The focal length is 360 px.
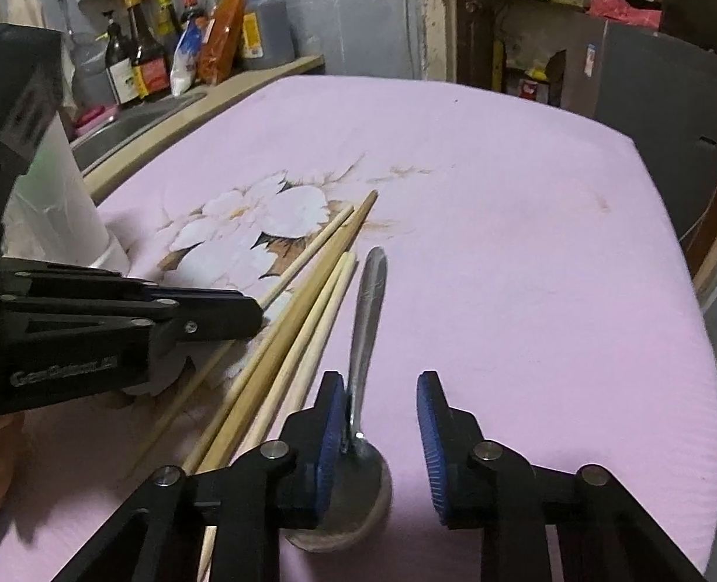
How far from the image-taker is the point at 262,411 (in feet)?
0.425

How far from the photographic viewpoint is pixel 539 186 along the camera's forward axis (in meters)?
0.212

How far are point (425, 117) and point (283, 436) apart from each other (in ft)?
0.983

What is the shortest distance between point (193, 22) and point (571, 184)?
2.390ft

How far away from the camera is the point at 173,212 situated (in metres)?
0.243

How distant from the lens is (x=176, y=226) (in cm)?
22.8

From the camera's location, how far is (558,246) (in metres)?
0.171

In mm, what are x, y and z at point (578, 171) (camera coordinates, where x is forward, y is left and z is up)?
(223, -164, 91)

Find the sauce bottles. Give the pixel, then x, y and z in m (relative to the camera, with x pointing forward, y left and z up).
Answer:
(144, 56), at (0.525, 0.449, 0.480)

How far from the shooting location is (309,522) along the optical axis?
2.38 inches

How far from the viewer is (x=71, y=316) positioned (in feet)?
0.268

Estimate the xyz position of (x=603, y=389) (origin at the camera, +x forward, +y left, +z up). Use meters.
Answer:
(0.114, -0.097, -0.040)

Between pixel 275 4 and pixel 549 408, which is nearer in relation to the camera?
pixel 549 408

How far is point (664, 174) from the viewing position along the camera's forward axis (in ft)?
2.372

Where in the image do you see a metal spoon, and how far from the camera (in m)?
[369,298], 0.163 m

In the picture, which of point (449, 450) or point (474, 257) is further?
point (474, 257)

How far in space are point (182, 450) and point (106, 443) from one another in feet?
0.142

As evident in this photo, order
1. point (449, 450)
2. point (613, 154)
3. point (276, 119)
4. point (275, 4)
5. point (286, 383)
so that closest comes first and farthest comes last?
point (449, 450) < point (286, 383) < point (613, 154) < point (276, 119) < point (275, 4)
